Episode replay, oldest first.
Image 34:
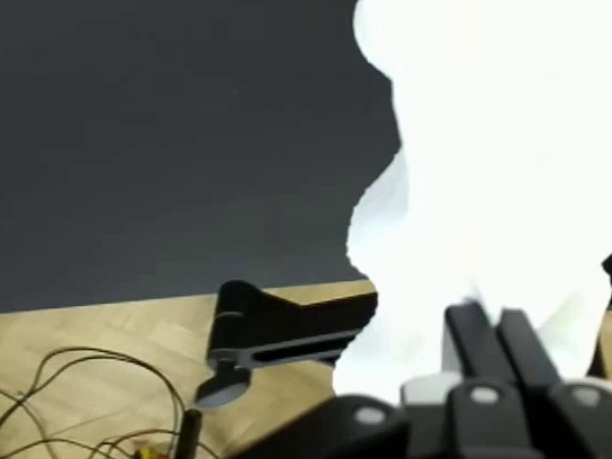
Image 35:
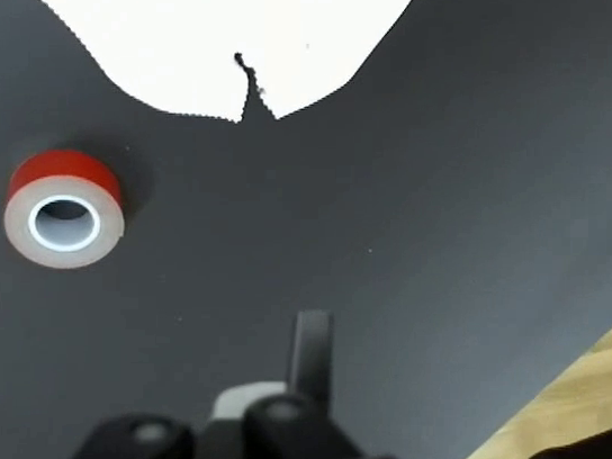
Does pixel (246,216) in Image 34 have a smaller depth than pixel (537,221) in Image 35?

No.

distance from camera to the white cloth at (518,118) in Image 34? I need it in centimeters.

18.3 centimeters.

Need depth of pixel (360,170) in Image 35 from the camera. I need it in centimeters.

42.9 centimeters.

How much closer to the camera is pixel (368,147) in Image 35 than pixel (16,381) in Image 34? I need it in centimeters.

162.6 centimeters.

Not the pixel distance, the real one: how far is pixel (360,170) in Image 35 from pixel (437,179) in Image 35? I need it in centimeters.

4.5 centimeters.

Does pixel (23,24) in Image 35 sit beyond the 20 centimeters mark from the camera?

Yes.

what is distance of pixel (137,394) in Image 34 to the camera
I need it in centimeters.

205.1 centimeters.

